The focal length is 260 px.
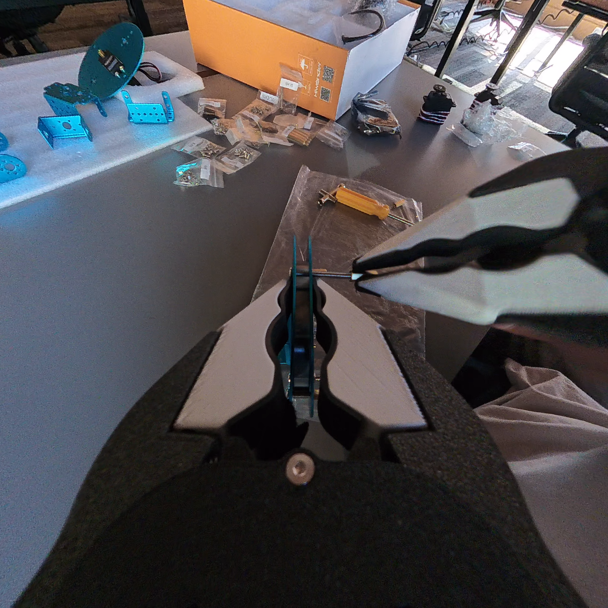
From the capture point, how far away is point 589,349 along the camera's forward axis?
19.5 cm

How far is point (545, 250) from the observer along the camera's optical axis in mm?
113

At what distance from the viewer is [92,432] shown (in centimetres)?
18.6

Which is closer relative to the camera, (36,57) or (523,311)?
(523,311)

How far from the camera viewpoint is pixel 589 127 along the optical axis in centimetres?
148.4

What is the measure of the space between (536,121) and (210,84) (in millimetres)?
3009

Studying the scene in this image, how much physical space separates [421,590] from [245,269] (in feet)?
0.834

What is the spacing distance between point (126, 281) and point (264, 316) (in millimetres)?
212

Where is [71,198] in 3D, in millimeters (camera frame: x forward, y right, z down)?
(282, -256, -116)

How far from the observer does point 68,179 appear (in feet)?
0.953

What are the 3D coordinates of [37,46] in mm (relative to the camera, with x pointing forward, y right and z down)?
(1314, -1372, -1326)

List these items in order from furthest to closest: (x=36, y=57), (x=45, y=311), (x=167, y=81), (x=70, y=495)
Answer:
1. (x=36, y=57)
2. (x=167, y=81)
3. (x=45, y=311)
4. (x=70, y=495)

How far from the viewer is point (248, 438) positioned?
6.9cm

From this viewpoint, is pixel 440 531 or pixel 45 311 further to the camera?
pixel 45 311

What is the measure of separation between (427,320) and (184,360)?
0.248 meters

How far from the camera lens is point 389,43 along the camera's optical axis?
45.3cm

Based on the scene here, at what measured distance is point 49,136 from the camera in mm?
307

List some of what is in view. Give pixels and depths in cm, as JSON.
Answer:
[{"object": "grey table", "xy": [131, 263], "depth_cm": 25.4}]
